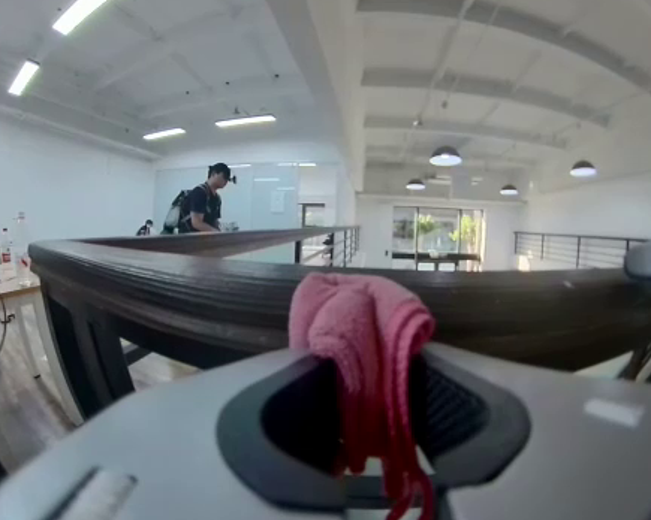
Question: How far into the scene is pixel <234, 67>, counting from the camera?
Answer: It's about 2.96 m away.

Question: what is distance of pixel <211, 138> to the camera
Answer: 4.65 m from the camera.

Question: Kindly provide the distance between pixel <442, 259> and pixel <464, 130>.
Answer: Close to 4.15 m.

